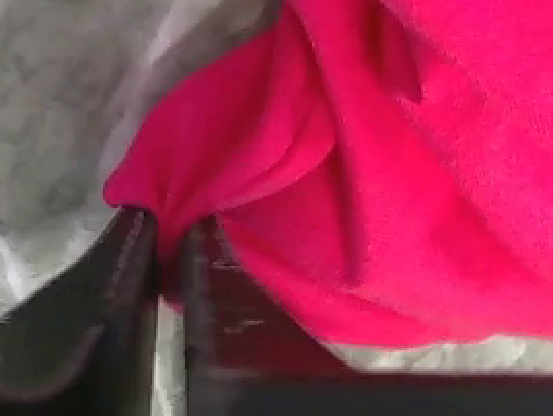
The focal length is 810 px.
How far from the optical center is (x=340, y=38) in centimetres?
13.4

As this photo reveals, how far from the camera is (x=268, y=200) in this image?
0.148m

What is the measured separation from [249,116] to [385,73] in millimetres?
25

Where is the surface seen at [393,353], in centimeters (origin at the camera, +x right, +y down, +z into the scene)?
(3.0, 3.7, 21.7)

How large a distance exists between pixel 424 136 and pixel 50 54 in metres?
0.064

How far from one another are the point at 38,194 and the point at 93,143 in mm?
14

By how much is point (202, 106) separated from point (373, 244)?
0.127 ft

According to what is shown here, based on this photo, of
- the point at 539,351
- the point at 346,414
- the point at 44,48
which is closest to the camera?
the point at 346,414

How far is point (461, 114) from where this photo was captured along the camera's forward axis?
0.130 metres

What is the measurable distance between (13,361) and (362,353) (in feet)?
0.473

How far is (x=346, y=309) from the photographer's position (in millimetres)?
159

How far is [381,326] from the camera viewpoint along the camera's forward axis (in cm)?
16.5

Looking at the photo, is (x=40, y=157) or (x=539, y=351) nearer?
(x=40, y=157)

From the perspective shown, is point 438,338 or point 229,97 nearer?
point 229,97

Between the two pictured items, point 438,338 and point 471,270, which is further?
point 438,338

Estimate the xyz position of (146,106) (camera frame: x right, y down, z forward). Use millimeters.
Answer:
(-24, -19, 146)

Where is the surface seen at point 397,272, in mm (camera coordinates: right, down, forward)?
(21, 11, 148)

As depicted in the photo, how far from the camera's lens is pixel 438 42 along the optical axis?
118 millimetres

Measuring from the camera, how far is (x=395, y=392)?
3.5 cm

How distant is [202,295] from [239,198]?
0.146 ft

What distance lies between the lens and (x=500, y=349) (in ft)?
0.774

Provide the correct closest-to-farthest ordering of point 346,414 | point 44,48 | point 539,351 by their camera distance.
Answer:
point 346,414, point 44,48, point 539,351

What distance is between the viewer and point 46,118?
0.455 ft
